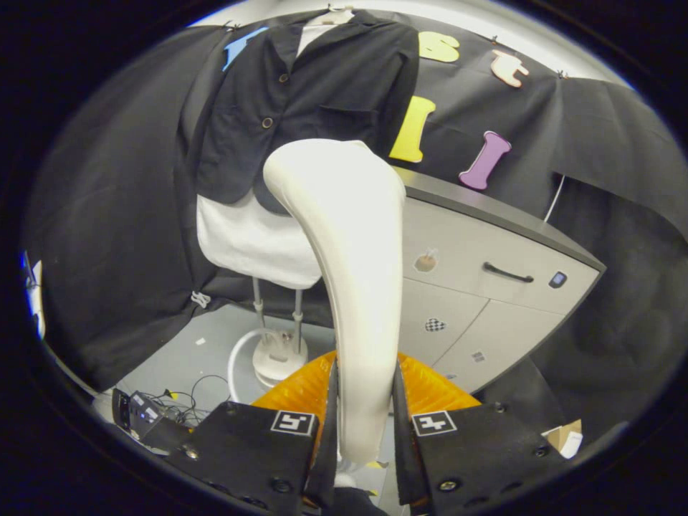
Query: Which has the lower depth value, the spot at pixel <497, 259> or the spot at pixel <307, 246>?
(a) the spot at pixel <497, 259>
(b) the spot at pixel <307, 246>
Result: a
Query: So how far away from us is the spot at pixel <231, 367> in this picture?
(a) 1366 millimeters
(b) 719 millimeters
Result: b
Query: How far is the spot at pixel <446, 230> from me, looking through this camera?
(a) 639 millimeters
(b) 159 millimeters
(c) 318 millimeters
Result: c
